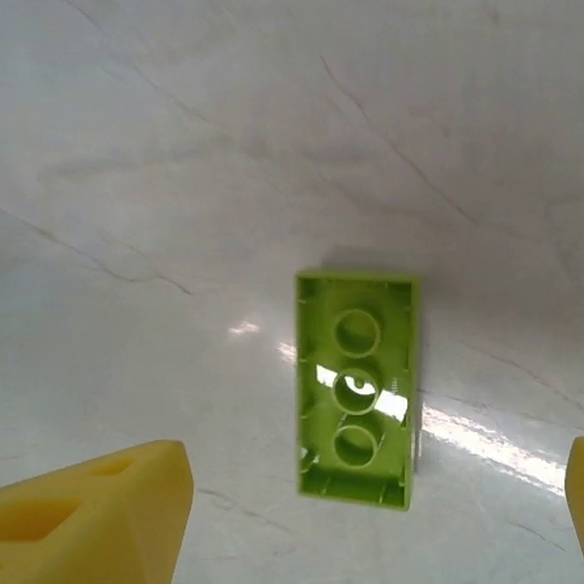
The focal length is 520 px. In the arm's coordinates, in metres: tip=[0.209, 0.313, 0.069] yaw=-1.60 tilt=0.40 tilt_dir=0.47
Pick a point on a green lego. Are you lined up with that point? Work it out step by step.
Green lego: at (358, 316)
Where the gripper would land: (409, 384)
Gap right in the image ≈ -0.014 m
Gap up in the image ≈ 0.019 m
Image right, in the arm's axes = (cos(yaw), sin(yaw)) = (cos(-1.60), sin(-1.60)) = (-0.029, -1.000)
Image up, in the arm's axes = (-sin(yaw), cos(yaw)) = (1.000, -0.029)
Move = gap right × image right + gap up × image up = -0.014 × (-0.029, -1.000) + 0.019 × (1.000, -0.029) = (0.019, 0.013) m
Goal = tip + move = (0.209, 0.313) + (0.019, 0.013) = (0.228, 0.326) m
Distance to move = √(0.019² + 0.013²) = 0.023 m
Lined up (within 0.02 m)? 0.023 ≥ 0.02, so no
